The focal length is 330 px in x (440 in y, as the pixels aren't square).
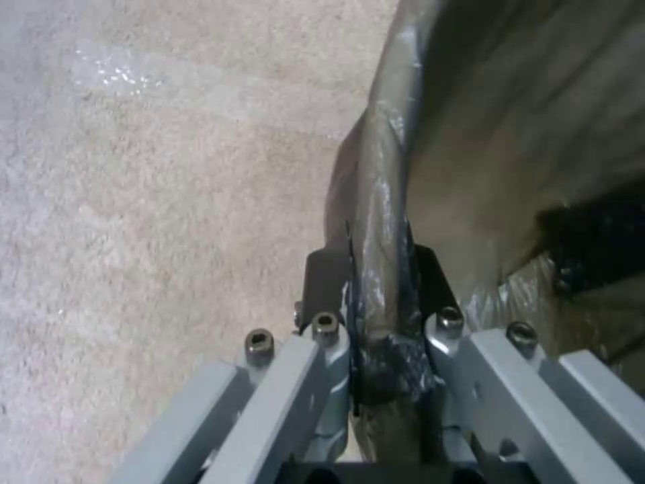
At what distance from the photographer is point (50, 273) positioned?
29.7 centimetres

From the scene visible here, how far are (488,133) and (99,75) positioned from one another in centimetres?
37.3

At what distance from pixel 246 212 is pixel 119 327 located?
136 millimetres

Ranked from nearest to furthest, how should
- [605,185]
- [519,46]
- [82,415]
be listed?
1. [519,46]
2. [605,185]
3. [82,415]

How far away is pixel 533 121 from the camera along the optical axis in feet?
0.656

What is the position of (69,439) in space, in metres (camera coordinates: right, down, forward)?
(-0.210, 0.120, 0.273)

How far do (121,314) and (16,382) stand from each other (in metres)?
0.090

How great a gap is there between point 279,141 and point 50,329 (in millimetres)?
242

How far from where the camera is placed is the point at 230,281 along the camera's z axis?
306mm

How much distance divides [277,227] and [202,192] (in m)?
0.079

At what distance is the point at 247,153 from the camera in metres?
0.336

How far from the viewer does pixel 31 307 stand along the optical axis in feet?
0.950

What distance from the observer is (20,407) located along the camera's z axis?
0.900ft

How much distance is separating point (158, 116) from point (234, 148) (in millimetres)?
83

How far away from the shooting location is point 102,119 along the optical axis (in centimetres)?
33.2

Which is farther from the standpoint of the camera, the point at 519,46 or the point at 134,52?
the point at 134,52

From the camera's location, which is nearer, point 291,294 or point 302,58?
point 291,294

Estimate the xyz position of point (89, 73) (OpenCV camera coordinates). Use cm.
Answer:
(-24.3, -13.6, 34.2)

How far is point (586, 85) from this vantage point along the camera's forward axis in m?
0.178

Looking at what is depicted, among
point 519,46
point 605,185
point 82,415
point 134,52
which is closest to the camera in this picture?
point 519,46

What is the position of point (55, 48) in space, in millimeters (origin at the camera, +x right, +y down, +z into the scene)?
(-281, -158, 345)

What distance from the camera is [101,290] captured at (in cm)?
29.7
